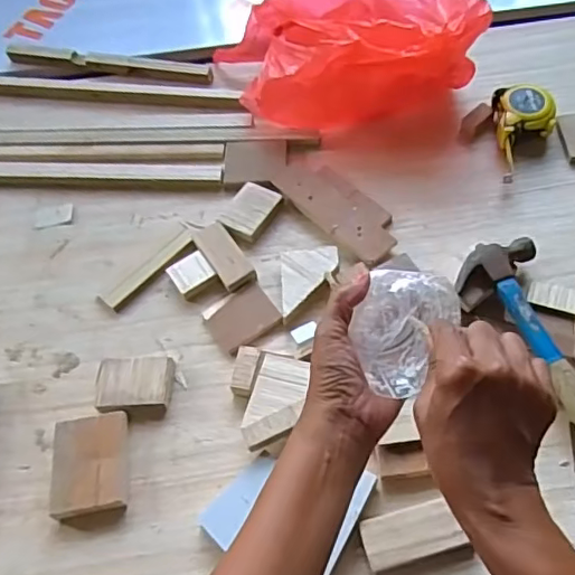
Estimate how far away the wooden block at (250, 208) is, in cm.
70.0
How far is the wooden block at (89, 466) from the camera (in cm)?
54.8
